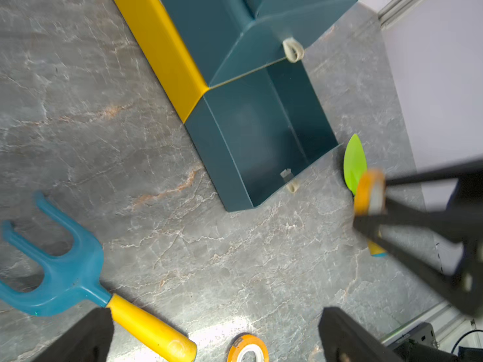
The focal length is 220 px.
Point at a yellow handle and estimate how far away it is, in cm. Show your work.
Location: (155, 333)
Endpoints: (109, 302), (193, 360)
Size in the image = sqrt((193 - 109)^2 + (360 - 302)^2) = 102 px
Actual size ≈ 9.8 cm
Distance from the camera = focal length * actual size / size in the image = 220 * 9.8 / 102 = 21.1 cm
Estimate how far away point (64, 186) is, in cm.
21.8
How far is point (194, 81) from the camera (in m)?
0.218
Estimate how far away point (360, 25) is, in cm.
55.5
